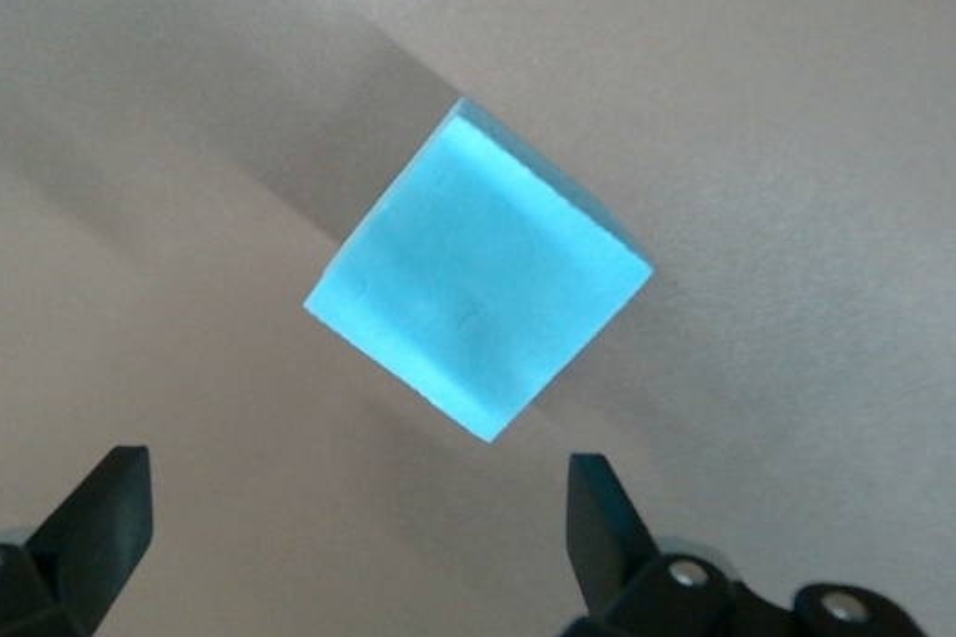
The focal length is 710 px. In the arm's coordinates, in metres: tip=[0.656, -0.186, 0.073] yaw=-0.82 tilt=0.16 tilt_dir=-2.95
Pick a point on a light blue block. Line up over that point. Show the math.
Light blue block: pixel (486, 268)
Where the gripper would land: (393, 354)
Offset right in the image ≈ 0.029 m
Offset up in the image ≈ 0.048 m
Image right, in the arm's axes = (cos(yaw), sin(yaw)) = (cos(-0.82), sin(-0.82)) = (0.682, -0.731)
Image up, in the arm's axes = (-sin(yaw), cos(yaw)) = (0.731, 0.682)
Move = offset right · image right + offset up · image up = 0.029 · (0.682, -0.731) + 0.048 · (0.731, 0.682) = (0.055, 0.012) m
Goal = tip + move = (0.656, -0.186) + (0.055, 0.012) = (0.711, -0.174) m
Distance to move = √(0.055² + 0.012²) = 0.056 m
Lined up before moving (within 0.02 m)? 0.056 ≥ 0.02, so no
